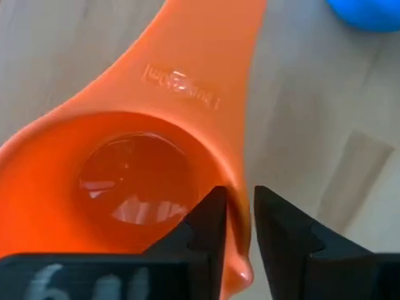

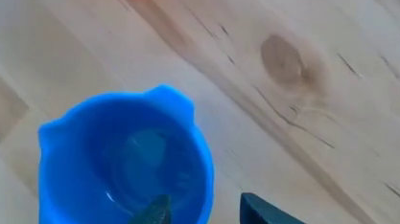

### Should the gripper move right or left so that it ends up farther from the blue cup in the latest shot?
right

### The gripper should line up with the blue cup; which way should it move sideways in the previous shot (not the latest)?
right

